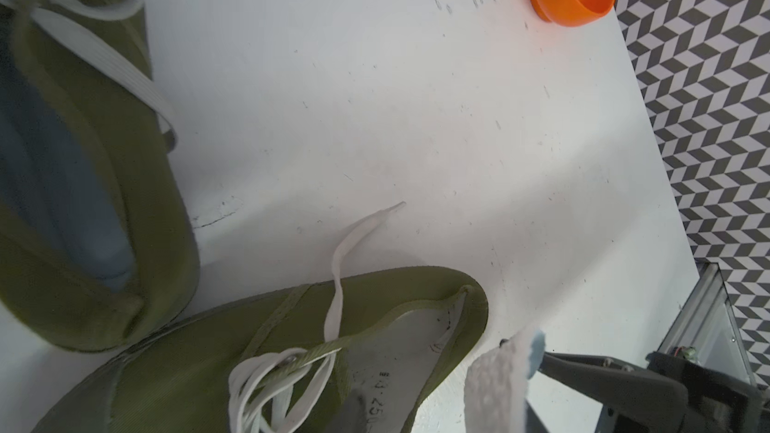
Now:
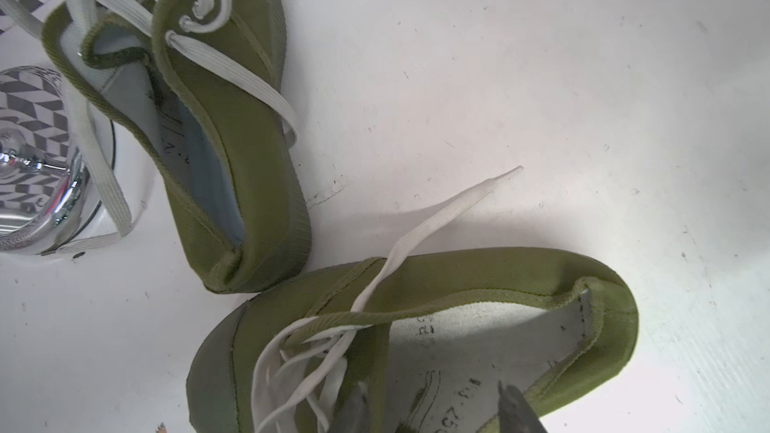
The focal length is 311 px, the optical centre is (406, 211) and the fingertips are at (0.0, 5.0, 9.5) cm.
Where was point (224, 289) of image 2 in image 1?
[116, 345]
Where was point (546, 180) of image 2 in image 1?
[419, 213]
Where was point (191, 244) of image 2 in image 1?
[27, 291]
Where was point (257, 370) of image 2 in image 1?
[243, 412]
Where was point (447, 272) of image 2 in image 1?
[381, 291]
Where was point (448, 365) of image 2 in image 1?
[360, 367]
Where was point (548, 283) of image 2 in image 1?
[440, 291]
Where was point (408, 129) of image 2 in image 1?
[308, 159]
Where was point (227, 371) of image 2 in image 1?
out of view
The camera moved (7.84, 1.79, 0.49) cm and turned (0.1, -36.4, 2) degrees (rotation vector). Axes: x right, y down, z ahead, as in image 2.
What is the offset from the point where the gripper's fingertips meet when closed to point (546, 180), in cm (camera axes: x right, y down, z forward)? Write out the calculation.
In image 1: (419, 213)
Lens distortion: small
Without the rotation = (419, 213) rotated by (-0.1, 36.4, -2) degrees = (656, 209)
Disparity in x = 656 - 546 = 110 px
Pixels from centre = 656 - 406 = 250 px
Depth = (focal length * move right - pixels from centre * move ahead) / disparity = (311 * 7.84 - 250 * 0.49) / 110 = (2438.24 - 122.5) / 110 = 2315.74 / 110 = 21.1 cm
Right of the camera = (x - centre x) * depth / focal length = (546 - 406) * 21.1 / 311 = 9.5 cm
Down from the camera = (y - centre y) * depth / focal length = (180 - 211) * 21.1 / 311 = -2.1 cm
Offset = (right, down, depth) - fingertips = (9.5, -2.1, 21.1) - (0.0, 5.0, 9.5) = (9.5, -7.1, 11.6) cm
Between the fingers? no
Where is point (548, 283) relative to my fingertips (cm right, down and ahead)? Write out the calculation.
In image 1: (440, 291)
Lens distortion: small
Without the rotation = (440, 291) rotated by (-0.1, 36.4, -2) degrees = (697, 314)
Disparity in x = 697 - 548 = 149 px
Pixels from centre = 697 - 406 = 291 px
Depth = (focal length * move right - pixels from centre * move ahead) / disparity = (311 * 7.84 - 291 * 0.49) / 149 = (2438.24 - 142.59) / 149 = 2295.65 / 149 = 15.4 cm
Right of the camera ≈ 7.0 cm
Down from the camera ≈ 3.3 cm
Offset = (right, down, depth) - fingertips = (7.0, 3.3, 15.4) - (0.0, 5.0, 9.5) = (7.0, -1.7, 5.9) cm
Between the fingers? no
